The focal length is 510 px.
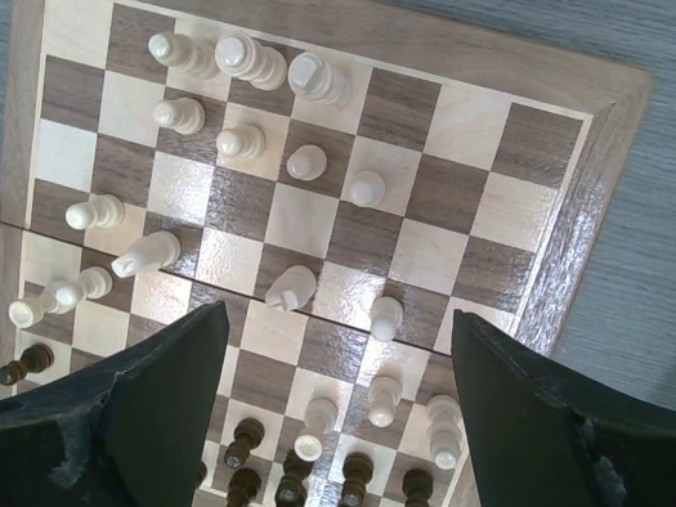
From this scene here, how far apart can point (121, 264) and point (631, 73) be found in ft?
0.74

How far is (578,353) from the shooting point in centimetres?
25.4

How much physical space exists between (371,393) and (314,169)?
0.11 m

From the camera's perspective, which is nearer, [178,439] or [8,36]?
[178,439]

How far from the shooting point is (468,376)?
0.422 ft

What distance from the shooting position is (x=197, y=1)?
0.22 m

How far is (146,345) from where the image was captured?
0.359ft

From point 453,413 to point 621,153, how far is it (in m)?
0.14

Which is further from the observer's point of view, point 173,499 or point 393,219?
point 393,219

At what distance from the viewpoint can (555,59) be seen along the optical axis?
0.20 meters

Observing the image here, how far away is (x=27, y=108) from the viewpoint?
0.809ft

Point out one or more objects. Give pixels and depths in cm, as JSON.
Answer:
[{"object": "board", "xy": [582, 173], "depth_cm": 21.3}]

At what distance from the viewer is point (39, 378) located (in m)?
0.28

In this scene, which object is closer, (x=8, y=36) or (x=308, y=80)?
(x=308, y=80)

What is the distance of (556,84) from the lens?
0.680 ft

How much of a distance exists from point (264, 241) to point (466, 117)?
0.352 feet

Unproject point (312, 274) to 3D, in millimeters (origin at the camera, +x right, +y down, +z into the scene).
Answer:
(-12, 10, 239)

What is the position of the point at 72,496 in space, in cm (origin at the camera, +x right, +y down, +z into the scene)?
(-3.6, 3.3, 6.8)
